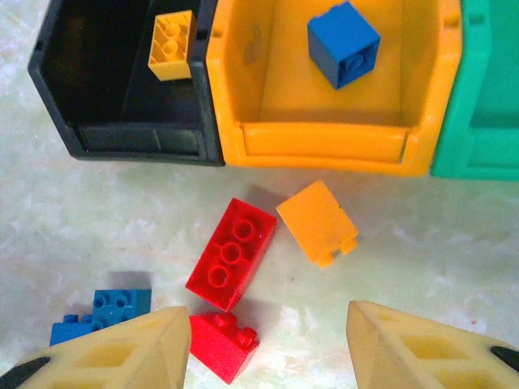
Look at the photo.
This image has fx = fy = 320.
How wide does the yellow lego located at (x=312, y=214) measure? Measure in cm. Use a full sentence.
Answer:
The true width of the yellow lego located at (x=312, y=214) is 3.2 cm.
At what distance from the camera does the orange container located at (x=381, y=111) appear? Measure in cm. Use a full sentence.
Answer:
The orange container located at (x=381, y=111) appears at a camera distance of 21.7 cm.
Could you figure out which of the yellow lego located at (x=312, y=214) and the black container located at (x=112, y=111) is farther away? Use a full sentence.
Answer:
Of the yellow lego located at (x=312, y=214) and the black container located at (x=112, y=111), the more distant from the viewpoint is the black container.
